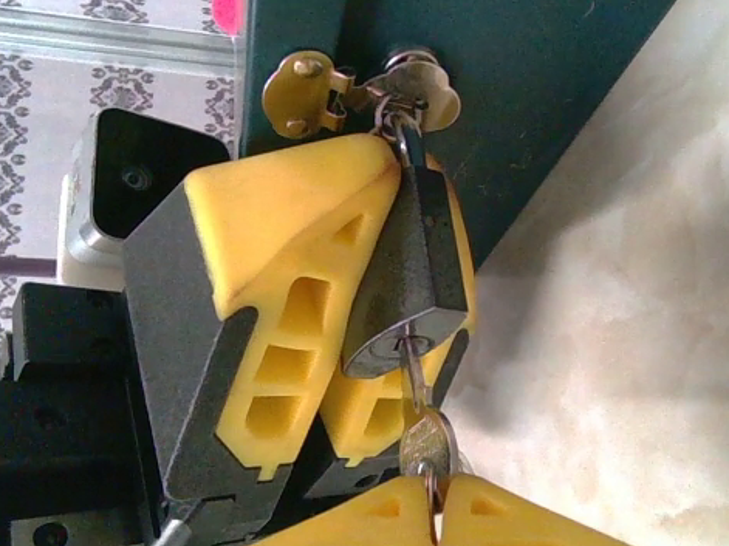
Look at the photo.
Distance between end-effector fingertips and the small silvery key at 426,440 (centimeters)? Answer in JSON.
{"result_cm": 1.1}
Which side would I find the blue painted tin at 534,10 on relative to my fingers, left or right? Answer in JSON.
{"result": "right"}
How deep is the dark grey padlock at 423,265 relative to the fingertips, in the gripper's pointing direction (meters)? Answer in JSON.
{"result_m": 0.022}
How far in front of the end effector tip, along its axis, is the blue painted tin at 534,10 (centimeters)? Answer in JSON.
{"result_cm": 5.1}
